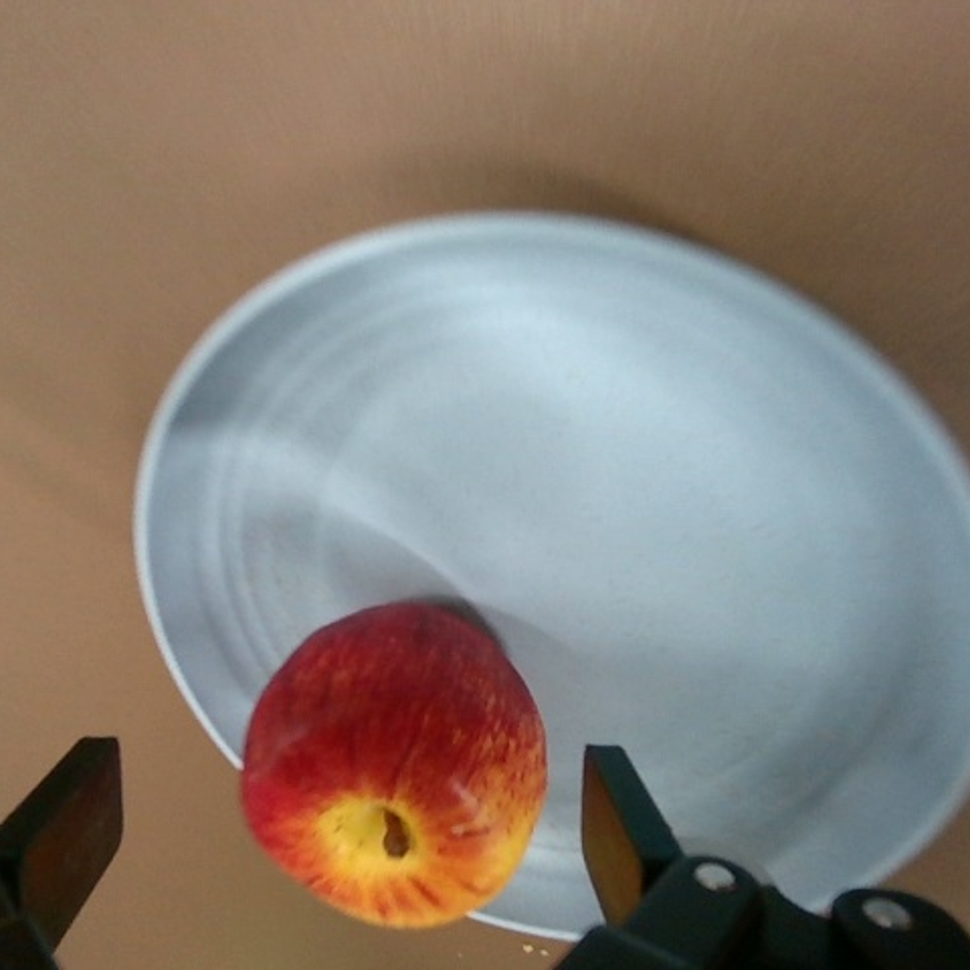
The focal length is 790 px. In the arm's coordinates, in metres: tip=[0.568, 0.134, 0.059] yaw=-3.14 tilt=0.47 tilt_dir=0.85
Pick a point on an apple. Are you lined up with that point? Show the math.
Apple: pixel (393, 779)
Where the gripper would land: (357, 781)
Gap right in the picture ~ 0.008 m
Gap up in the picture ~ 0.002 m
Picture right, in the arm's axes = (cos(yaw), sin(yaw)) = (cos(-3.14), sin(-3.14)) = (-1.000, -0.002)
Picture up, in the arm's axes = (-sin(yaw), cos(yaw)) = (0.002, -1.000)
Move = gap right * picture right + gap up * picture up = 0.008 * (-1.000, -0.002) + 0.002 * (0.002, -1.000) = (-0.008, -0.002) m
New position = tip + move = (0.568, 0.134) + (-0.008, -0.002) = (0.560, 0.132) m
Length of the move = sqrt((-0.008)**2 + (-0.002)**2) = 0.008 m
Lined up (within 0.02 m)? 0.008 < 0.02, so yes
